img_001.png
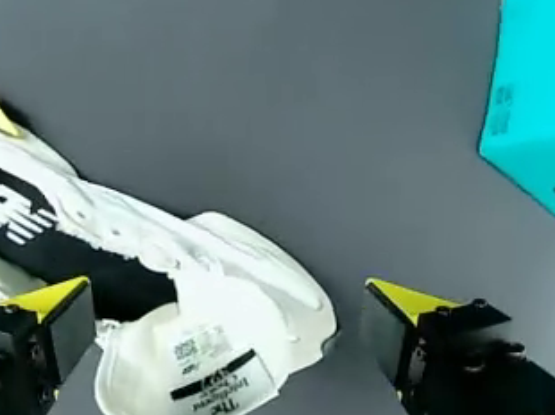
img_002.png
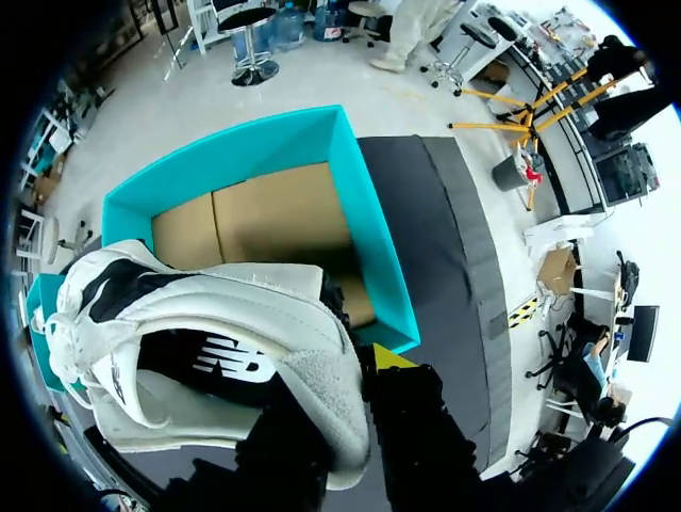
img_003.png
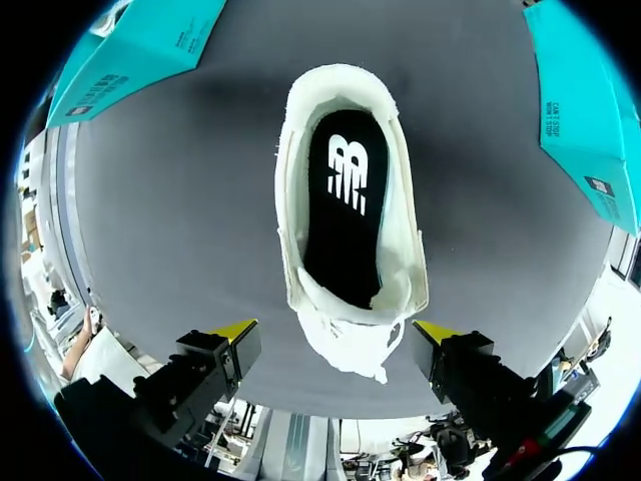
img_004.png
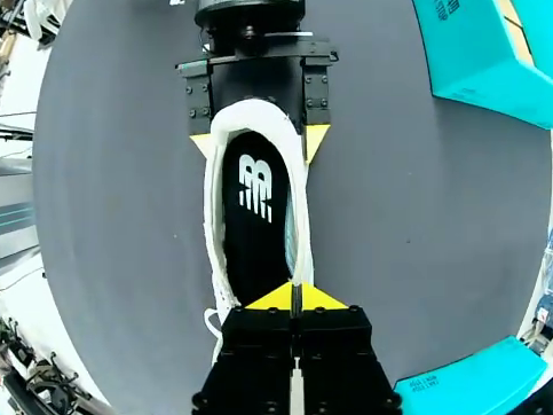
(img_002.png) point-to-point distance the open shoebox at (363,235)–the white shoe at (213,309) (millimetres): 239
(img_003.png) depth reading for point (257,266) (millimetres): 228
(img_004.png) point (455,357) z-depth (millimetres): 274
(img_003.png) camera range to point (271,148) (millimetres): 177
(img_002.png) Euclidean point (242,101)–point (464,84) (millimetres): 2022
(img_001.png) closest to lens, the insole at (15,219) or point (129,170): insole at (15,219)
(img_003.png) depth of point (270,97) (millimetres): 156
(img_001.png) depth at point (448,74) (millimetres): 305
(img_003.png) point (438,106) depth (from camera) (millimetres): 153
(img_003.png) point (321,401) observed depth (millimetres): 358
